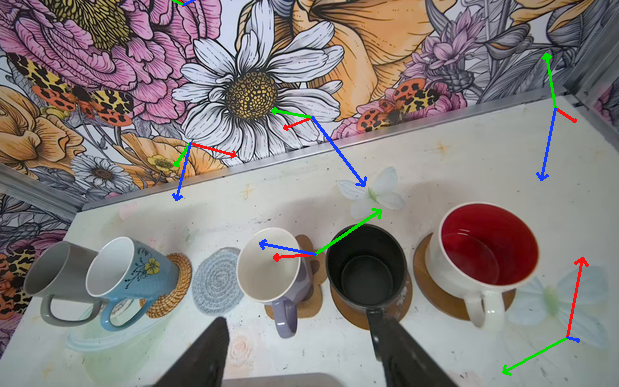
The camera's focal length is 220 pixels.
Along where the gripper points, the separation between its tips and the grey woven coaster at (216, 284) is 9 inches.
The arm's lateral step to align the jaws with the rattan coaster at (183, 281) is 8 inches to the left.
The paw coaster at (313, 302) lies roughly 9 inches from the fingertips.
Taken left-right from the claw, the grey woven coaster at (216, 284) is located 6 inches to the left.
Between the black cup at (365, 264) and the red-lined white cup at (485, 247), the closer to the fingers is the black cup.
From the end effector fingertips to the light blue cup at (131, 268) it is 13 inches.
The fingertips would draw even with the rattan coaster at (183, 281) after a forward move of 9 inches.
